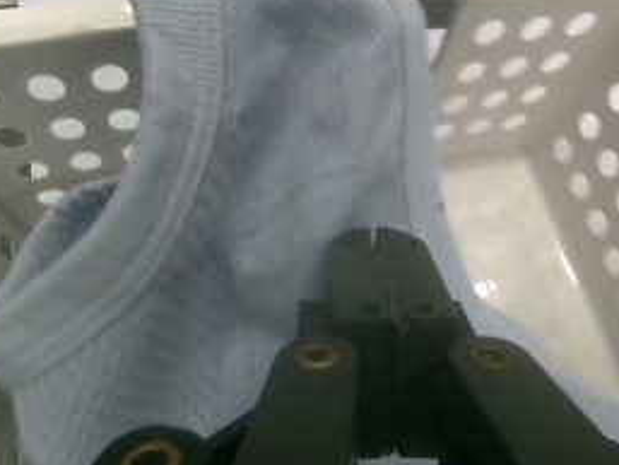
From where this photo was taken, how far away is the point at (x=160, y=107)? Give it in centimetres. Leave out the unit.
9.5
Please determine how far apart the point at (x=119, y=49) and the point at (x=160, y=107) are. Give it in centimetres. Leave out the unit.
3.8
How far back from the lens is the point at (x=588, y=39)? Give it in centimetres. Leave out the unit.
15.8
Along the optical axis, what's the offset from the point at (x=374, y=321) to the point at (x=1, y=266)? Give it in centimetres. Leave out the unit.
7.2
depth of the point at (x=475, y=208)
Give it in centimetres. Leave out the unit.
20.1
